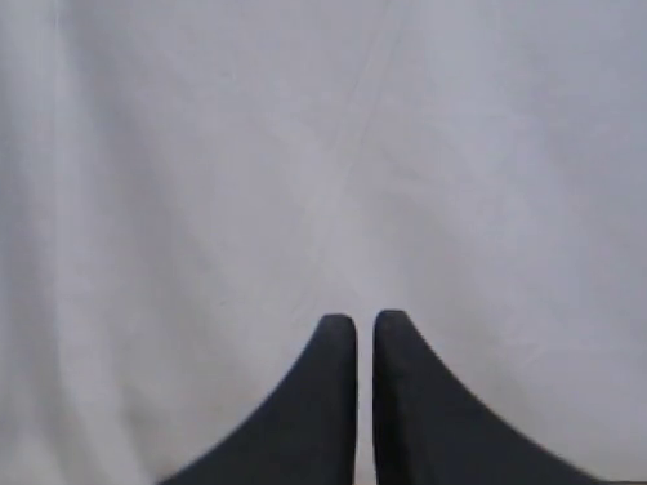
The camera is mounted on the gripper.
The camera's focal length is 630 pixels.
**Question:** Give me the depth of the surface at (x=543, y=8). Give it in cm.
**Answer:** 57.5 cm

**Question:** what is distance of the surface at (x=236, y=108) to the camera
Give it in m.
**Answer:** 0.641 m

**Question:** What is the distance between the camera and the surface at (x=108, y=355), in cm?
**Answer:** 73.9 cm

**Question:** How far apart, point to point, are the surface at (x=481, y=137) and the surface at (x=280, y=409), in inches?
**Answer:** 22.5 in

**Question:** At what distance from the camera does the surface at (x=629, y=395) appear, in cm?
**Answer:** 66.3 cm

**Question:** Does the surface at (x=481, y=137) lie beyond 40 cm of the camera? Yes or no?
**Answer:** yes

